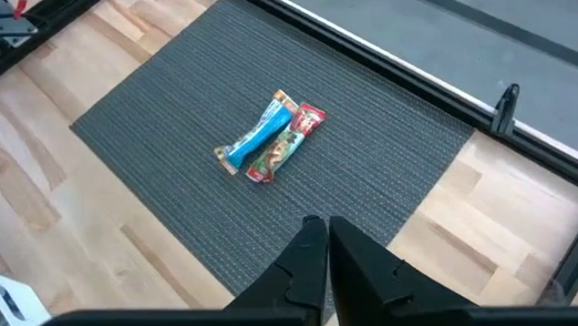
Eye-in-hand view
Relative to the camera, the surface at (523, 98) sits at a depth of 1426mm.
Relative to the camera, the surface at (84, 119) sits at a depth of 574mm.
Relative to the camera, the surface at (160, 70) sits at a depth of 597mm.
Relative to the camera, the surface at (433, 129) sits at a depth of 474mm.
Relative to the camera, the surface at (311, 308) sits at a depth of 57mm.
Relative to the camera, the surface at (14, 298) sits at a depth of 405mm.
